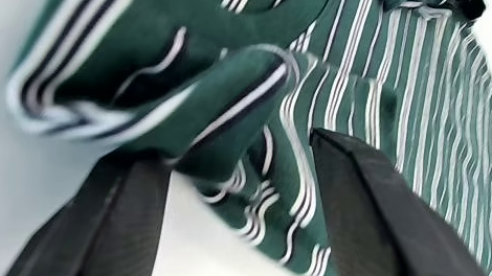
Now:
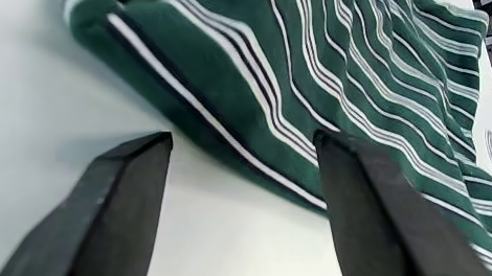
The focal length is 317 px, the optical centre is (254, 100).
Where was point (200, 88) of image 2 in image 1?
moved
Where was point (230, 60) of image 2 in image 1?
moved
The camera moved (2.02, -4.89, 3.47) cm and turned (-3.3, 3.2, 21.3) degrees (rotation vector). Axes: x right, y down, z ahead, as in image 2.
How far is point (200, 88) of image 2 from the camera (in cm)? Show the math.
Match in image 1: it moved, so can't triangulate
Estimated depth ≈ 10.3 cm
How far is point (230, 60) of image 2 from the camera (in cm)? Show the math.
Match in image 1: it moved, so can't triangulate
Estimated depth ≈ 10.6 cm
